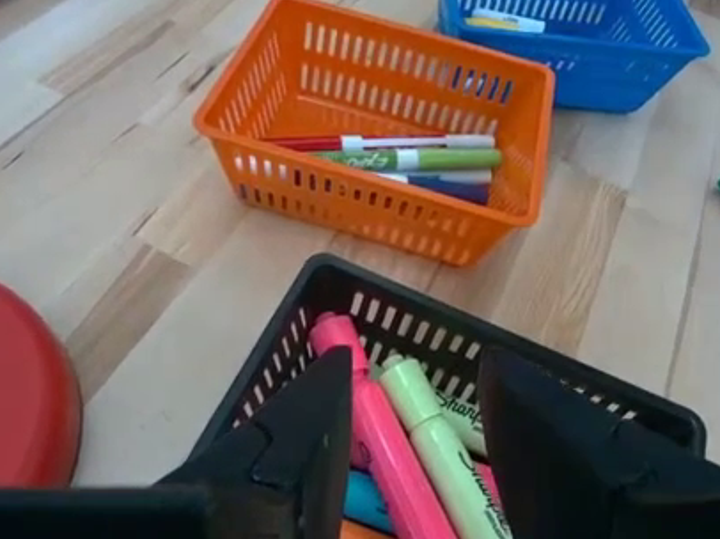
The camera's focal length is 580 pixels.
the blue tray at pixel (577,22) lateral offset relative to the gripper: 0.142 m to the right
the pale green highlighter at pixel (461,474) forward distance from tips along the approach axis: 0.065 m
the pale green highlighter at pixel (461,474) left/right from fingers: 0.022 m to the right
the pink highlighter at pixel (399,465) approach-axis distance ahead of gripper: 0.067 m
